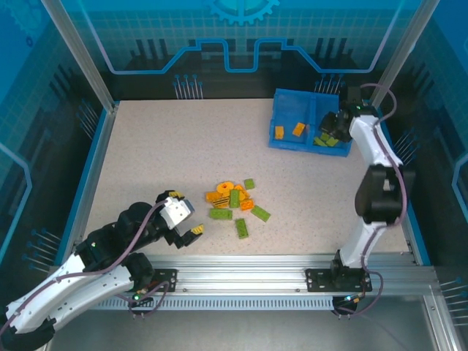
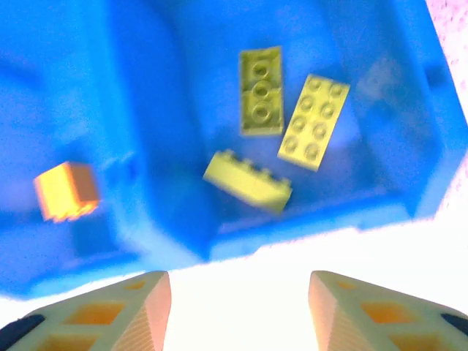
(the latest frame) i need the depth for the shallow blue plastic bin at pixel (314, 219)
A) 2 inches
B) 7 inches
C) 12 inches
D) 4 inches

B

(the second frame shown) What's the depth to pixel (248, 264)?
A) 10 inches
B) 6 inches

A

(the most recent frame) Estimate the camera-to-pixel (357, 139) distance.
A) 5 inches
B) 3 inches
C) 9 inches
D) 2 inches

C

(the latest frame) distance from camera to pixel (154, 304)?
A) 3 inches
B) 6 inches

A

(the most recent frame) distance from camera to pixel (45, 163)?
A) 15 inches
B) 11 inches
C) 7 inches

B

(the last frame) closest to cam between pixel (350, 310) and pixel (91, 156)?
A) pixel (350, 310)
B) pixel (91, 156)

A

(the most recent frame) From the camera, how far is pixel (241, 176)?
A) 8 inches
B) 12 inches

A

